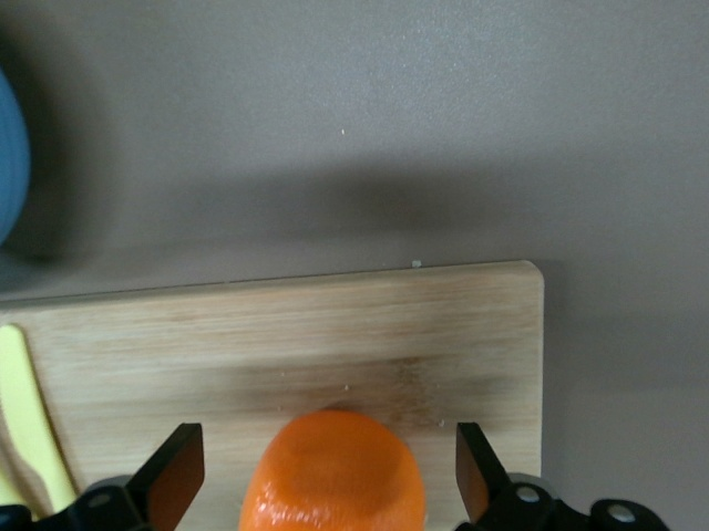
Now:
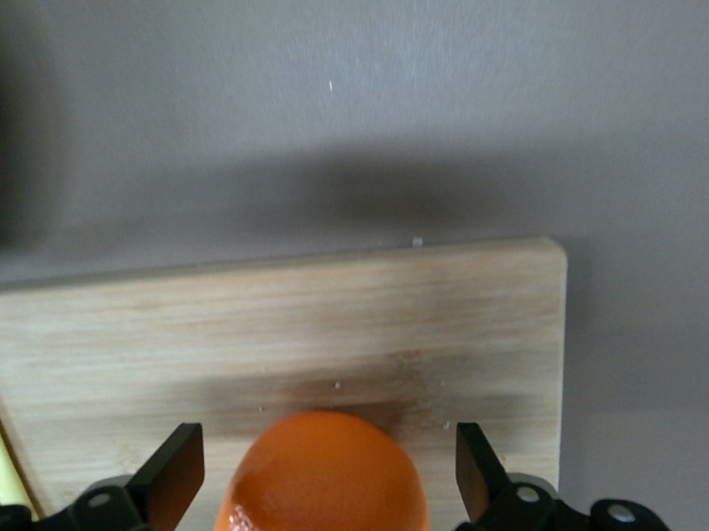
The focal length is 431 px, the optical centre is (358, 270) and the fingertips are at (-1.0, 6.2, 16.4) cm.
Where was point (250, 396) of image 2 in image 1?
[271, 397]
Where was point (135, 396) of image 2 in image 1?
[170, 396]
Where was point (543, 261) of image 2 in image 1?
[523, 282]
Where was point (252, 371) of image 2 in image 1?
[272, 374]
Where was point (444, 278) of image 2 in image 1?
[439, 295]
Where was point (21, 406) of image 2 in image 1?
[69, 405]
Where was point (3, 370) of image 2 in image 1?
[55, 372]
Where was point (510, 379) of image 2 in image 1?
[496, 383]
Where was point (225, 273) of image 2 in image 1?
[250, 290]
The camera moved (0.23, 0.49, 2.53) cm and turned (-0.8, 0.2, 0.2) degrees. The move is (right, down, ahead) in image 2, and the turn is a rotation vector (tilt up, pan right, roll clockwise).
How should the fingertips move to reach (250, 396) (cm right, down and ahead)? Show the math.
Same point in image 1: (271, 397)
Lens distortion: small
Corrected for the turn = (271, 397) rotated by (0.8, -0.2, -0.2) degrees = (270, 391)
Shift in x = 270 - 250 = 20 px
Pixels from centre = 270 - 358 = -88 px
Depth = (focal length * move right - pixels from centre * move ahead) / shift = (431 * 0.23 - (-88) * 2.53) / 20 = (99.13 - (-222.64)) / 20 = 321.77 / 20 = 16.1 cm
Right of the camera = (x - centre x) * depth / focal length = (250 - 358) * 16.1 / 431 = -4.0 cm
Down from the camera = (y - centre y) * depth / focal length = (396 - 270) * 16.1 / 431 = 4.7 cm
Offset = (right, down, depth) - fingertips = (-4.0, 4.7, 16.1) - (-1.0, 6.2, 16.4) = (-3.0, -1.5, -0.3) cm
If I closed now, would that point be between the fingertips? maybe
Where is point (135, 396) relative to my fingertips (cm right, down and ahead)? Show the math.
Same point in image 1: (170, 396)
Lens distortion: small
Corrected for the turn = (170, 396) rotated by (0.8, -0.2, -0.2) degrees = (169, 390)
Shift in x = 169 - 135 = 34 px
Pixels from centre = 169 - 358 = -189 px
Depth = (focal length * move right - pixels from centre * move ahead) / shift = (431 * 0.23 - (-189) * 2.53) / 34 = (99.13 - (-478.17)) / 34 = 577.3 / 34 = 17.0 cm
Right of the camera = (x - centre x) * depth / focal length = (135 - 358) * 17.0 / 431 = -8.8 cm
Down from the camera = (y - centre y) * depth / focal length = (396 - 270) * 17.0 / 431 = 5.0 cm
Offset = (right, down, depth) - fingertips = (-8.8, 5.0, 17.0) - (-1.0, 6.2, 16.4) = (-7.8, -1.2, 0.6) cm
If I closed now, would that point be between the fingertips? no
